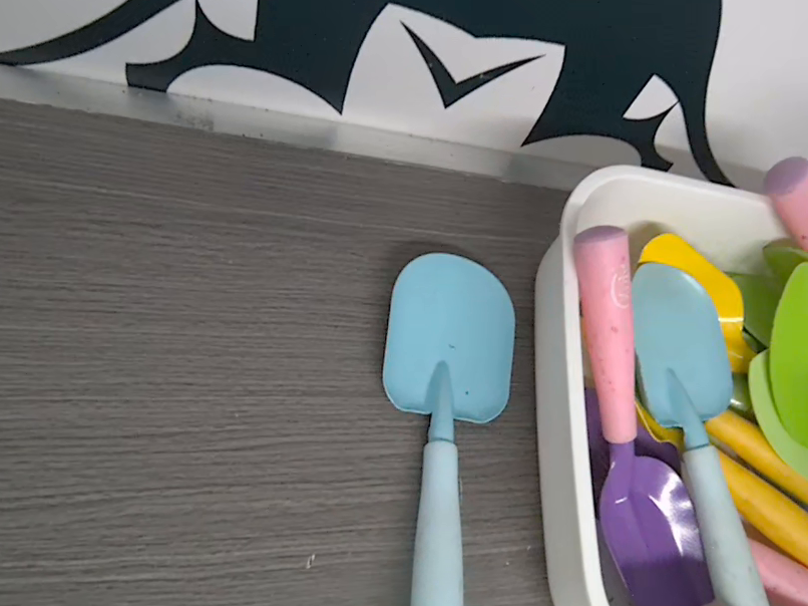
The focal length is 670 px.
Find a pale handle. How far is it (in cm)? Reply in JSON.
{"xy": [602, 259], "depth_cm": 32.0}
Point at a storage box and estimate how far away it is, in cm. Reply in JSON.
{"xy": [643, 201], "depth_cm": 37.9}
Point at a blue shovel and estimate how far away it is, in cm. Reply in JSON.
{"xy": [449, 330], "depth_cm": 36.7}
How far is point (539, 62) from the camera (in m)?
0.400
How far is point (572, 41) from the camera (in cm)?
39.0
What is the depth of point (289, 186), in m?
0.373
